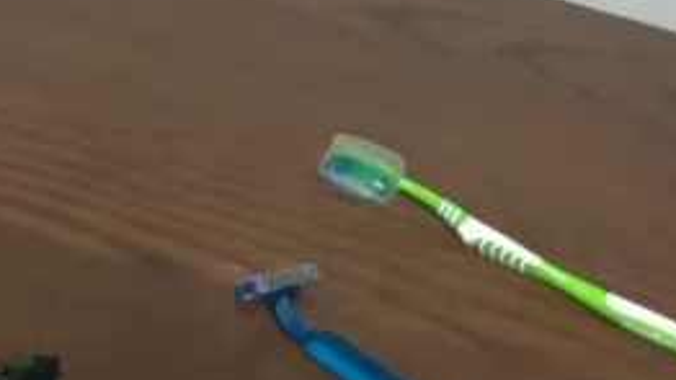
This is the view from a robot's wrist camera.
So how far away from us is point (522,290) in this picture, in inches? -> 14.0 inches
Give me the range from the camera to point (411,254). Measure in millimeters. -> 363 millimeters
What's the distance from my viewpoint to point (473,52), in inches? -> 20.0 inches
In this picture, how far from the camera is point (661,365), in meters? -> 0.338 meters
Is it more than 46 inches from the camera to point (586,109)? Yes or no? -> No
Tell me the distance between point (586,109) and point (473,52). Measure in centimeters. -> 7.8 centimeters
